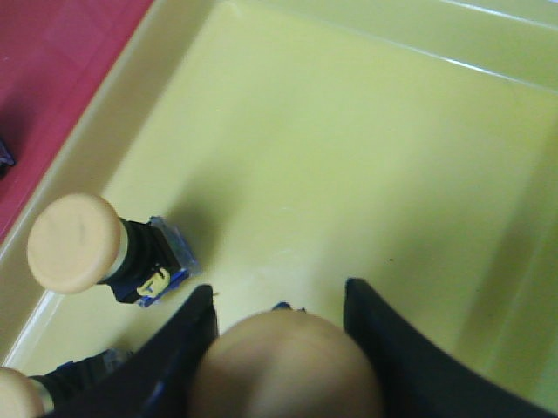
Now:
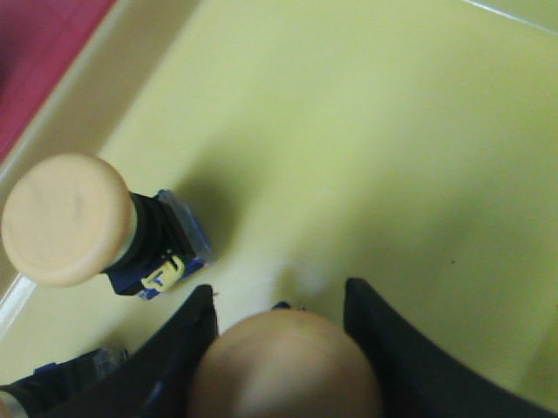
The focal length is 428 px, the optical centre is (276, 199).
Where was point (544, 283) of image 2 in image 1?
[467, 273]
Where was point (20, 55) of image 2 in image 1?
[36, 111]
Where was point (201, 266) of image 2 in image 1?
[187, 276]
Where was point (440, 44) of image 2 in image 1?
[377, 81]
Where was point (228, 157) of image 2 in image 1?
[209, 185]
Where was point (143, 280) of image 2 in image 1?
[138, 289]
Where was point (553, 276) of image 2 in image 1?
[474, 267]
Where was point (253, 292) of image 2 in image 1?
[232, 296]
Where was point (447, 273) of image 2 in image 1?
[389, 270]
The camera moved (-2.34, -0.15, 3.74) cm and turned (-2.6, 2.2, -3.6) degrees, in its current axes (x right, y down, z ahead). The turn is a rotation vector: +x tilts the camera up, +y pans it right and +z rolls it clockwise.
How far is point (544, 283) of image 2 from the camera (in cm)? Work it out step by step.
Same point in image 1: (467, 273)
Lens distortion: small
Corrected for the turn = (467, 273) rotated by (2.6, -2.2, 3.6) degrees = (442, 263)
Disparity in x = 442 - 544 = -102 px
Pixels from centre = 442 - 276 = 166 px
Depth = (focal length * move right - pixels from centre * move ahead) / disparity = (428 * (-2.34) - 166 * 3.74) / (-102) = (-1001.52 - 620.84) / (-102) = -1622.36 / (-102) = 15.9 cm
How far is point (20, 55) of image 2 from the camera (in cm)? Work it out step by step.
Same point in image 1: (36, 111)
Lens distortion: small
Corrected for the turn = (36, 111) rotated by (2.6, -2.2, 3.6) degrees = (18, 72)
Disparity in y = 72 - 55 = 17 px
Pixels from centre = 72 - 199 = -127 px
Depth = (focal length * move down - pixels from centre * move ahead) / disparity = (428 * (-0.15) - (-127) * 3.74) / 17 = (-64.2 - (-474.98)) / 17 = 410.78 / 17 = 24.2 cm
